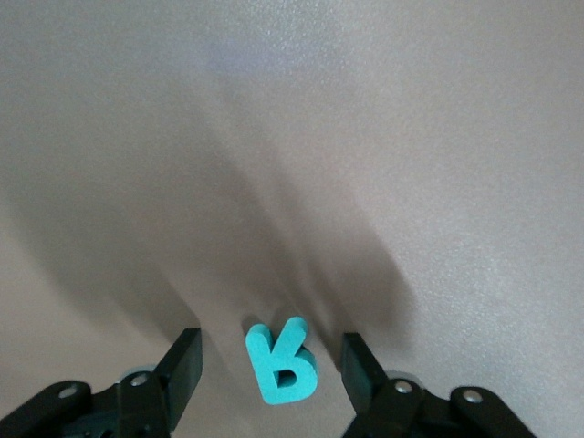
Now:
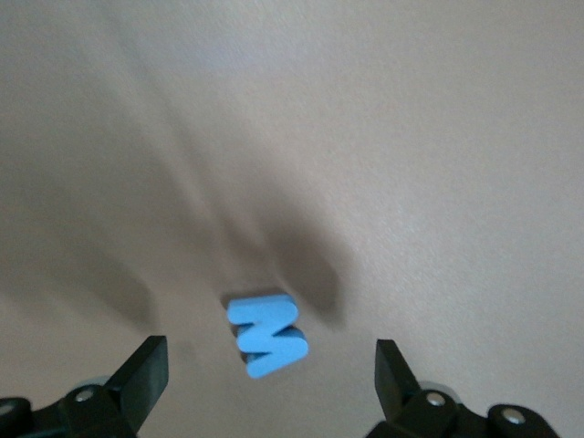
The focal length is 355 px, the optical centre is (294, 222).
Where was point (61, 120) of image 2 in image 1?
out of view
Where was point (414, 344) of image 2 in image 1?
out of view
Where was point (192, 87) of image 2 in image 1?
[50, 275]
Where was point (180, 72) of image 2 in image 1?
[38, 263]
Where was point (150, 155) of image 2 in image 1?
[22, 331]
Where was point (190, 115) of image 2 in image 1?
[51, 299]
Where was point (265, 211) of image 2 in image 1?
hidden
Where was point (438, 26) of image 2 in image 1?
[271, 219]
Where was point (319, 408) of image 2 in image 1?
out of view
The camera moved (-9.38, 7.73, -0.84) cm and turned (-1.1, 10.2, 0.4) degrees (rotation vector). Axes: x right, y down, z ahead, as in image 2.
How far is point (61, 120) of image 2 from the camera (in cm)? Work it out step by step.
Match in image 1: out of view, so can't triangulate
Estimated depth ≈ 14.3 cm
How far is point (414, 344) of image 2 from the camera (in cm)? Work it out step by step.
Match in image 1: out of view, so can't triangulate
Estimated depth ≈ 17.8 cm
